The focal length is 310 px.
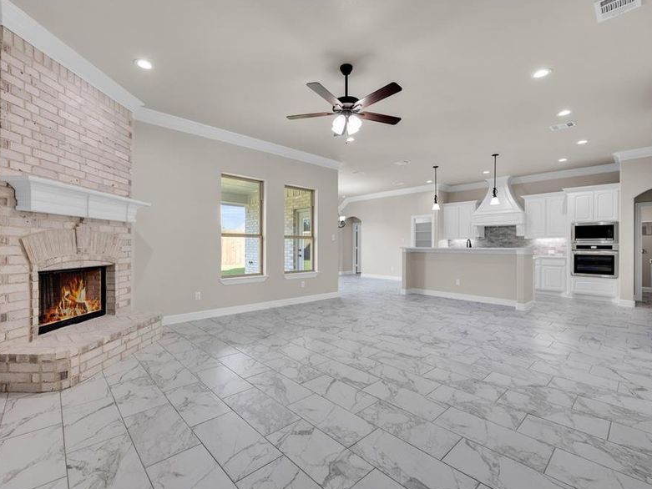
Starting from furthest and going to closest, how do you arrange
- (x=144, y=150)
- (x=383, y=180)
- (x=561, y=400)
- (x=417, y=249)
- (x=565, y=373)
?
(x=383, y=180), (x=417, y=249), (x=144, y=150), (x=565, y=373), (x=561, y=400)

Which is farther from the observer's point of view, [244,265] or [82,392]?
[244,265]

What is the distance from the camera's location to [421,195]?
966cm

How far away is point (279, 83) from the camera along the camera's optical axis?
341cm

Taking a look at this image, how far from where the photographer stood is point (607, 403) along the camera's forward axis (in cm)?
232

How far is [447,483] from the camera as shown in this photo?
152 centimetres

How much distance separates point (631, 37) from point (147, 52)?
4.27m

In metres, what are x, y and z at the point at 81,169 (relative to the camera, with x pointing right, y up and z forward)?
(-2.51, 0.77, 3.11)

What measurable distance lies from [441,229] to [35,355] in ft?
30.0

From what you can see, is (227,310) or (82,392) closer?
(82,392)

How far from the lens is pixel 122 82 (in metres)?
3.36

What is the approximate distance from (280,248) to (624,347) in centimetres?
488

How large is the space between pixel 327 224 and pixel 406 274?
89.0 inches

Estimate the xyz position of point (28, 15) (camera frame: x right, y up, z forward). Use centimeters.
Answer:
(-237, 183, 240)

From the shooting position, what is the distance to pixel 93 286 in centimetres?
351

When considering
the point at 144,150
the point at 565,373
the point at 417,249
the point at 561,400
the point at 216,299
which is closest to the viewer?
the point at 561,400

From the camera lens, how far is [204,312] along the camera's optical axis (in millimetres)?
4692

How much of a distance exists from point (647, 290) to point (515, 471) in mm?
9297

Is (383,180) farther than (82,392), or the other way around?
(383,180)

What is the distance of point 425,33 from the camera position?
2619mm

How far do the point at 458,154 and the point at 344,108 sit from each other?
4.05 meters

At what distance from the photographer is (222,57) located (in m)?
2.92

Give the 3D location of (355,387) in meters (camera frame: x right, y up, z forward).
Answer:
(0.23, -1.16, 2.51)
